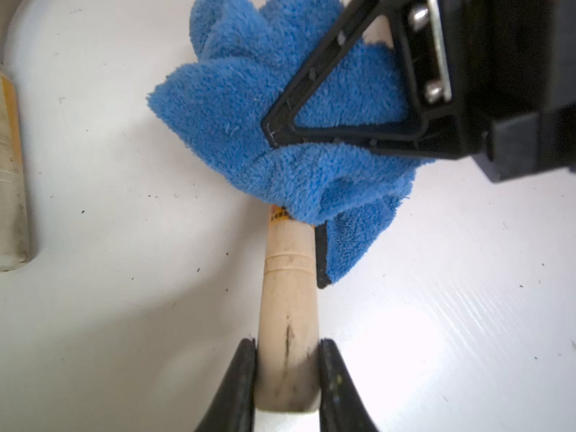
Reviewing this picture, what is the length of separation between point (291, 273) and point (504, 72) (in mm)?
88

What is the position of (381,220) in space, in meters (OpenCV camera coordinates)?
(0.050, 0.002, 0.130)

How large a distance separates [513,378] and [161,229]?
250 mm

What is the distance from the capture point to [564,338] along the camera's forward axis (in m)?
0.174

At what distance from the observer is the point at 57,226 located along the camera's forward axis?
148 mm

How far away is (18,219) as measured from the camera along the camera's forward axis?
0.135 meters

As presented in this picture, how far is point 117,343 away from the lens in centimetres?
13.5

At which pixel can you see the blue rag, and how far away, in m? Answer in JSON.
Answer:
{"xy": [238, 108], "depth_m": 0.107}

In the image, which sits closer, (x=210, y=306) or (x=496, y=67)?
(x=496, y=67)

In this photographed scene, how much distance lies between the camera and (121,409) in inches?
4.99

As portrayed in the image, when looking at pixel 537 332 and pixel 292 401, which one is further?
pixel 537 332

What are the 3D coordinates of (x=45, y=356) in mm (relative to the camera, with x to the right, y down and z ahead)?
(-130, 70, 129)

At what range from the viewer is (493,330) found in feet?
0.552

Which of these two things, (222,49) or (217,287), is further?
(217,287)

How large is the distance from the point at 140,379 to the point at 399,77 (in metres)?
0.187

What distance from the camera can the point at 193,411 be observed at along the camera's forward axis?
0.131 meters

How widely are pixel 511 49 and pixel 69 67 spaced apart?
0.855 feet

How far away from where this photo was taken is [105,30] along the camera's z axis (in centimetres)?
19.5
